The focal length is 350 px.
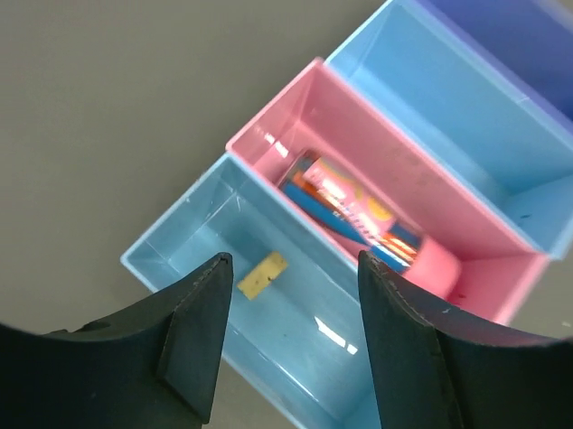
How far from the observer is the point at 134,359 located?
0.062 meters

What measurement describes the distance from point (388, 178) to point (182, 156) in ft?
0.471

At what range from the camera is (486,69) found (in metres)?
0.212

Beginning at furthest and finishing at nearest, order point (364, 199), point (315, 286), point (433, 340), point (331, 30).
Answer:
point (331, 30) > point (315, 286) > point (364, 199) > point (433, 340)

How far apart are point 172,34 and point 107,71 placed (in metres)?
0.056

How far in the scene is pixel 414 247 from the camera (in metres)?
0.213

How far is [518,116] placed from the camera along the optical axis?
0.219 meters

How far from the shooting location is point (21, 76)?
0.249 meters

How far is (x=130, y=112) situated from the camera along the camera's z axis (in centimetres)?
25.3

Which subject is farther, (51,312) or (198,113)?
(198,113)

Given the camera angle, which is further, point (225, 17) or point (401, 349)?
point (225, 17)

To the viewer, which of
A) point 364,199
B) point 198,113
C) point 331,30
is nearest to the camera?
point 364,199

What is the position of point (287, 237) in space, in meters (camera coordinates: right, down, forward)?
(0.001, 0.016, 0.241)

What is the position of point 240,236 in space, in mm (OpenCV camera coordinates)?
(-31, 15, 240)

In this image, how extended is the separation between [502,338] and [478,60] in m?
0.205

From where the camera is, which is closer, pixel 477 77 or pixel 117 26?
pixel 477 77

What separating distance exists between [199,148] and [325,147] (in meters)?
0.091

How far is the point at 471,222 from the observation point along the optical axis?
20.5 centimetres

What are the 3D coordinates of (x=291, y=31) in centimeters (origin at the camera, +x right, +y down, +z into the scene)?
(0.4, -14.8, 28.3)

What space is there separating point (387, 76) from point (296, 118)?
0.082 meters

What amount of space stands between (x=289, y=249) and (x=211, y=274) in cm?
12.8

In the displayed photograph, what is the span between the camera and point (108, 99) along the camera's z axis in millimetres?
253

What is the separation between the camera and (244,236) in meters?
0.240
